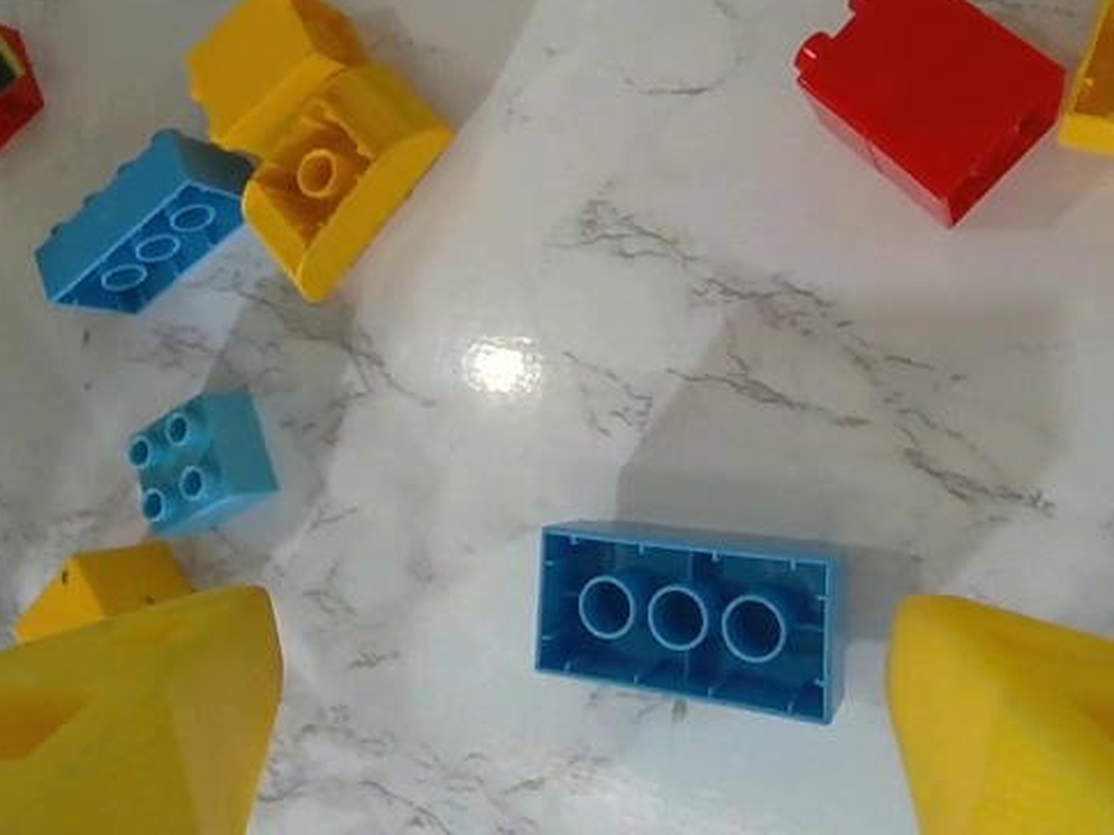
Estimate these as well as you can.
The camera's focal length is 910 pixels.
- Trimming the image from the top edge downward, which of the blue lego located at 713,617 or the red lego located at 930,86 stays visible longer?
= the blue lego
- Using pixel coordinates with the origin at the top-left corner, does the red lego located at 930,86 have a smaller x value than the blue lego located at 713,617?
= no
- From the viewpoint of someone facing the lens, which side is the blue lego located at 713,617 on when compared to the red lego located at 930,86, right or left?
= right
